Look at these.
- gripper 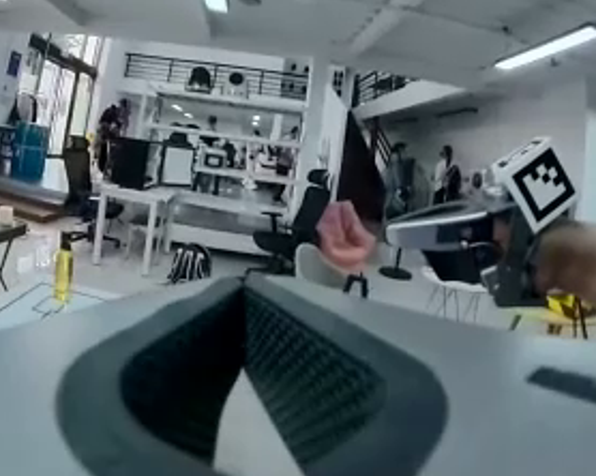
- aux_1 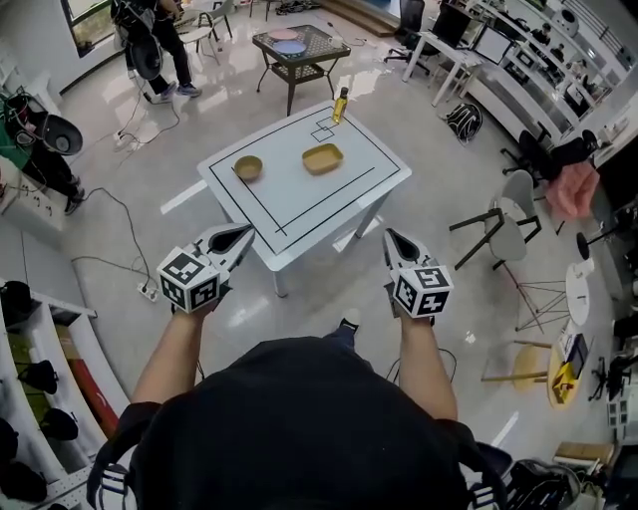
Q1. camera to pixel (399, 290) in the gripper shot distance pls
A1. The depth of pixel (399, 290) in the gripper shot is 12.6 feet.

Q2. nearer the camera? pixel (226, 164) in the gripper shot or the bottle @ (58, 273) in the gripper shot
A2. Between pixel (226, 164) in the gripper shot and the bottle @ (58, 273) in the gripper shot, the one more in the foreground is the bottle @ (58, 273) in the gripper shot.

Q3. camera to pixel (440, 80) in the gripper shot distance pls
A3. The range from the camera to pixel (440, 80) in the gripper shot is 14.0 feet.

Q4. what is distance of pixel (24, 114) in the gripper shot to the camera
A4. The z-distance from the camera to pixel (24, 114) in the gripper shot is 12.2 feet.

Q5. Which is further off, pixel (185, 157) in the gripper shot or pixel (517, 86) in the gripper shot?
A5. Comparing pixel (517, 86) in the gripper shot and pixel (185, 157) in the gripper shot, the more distant object is pixel (517, 86) in the gripper shot.

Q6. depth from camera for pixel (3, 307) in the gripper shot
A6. From the lens, pixel (3, 307) in the gripper shot is about 2.2 feet away.

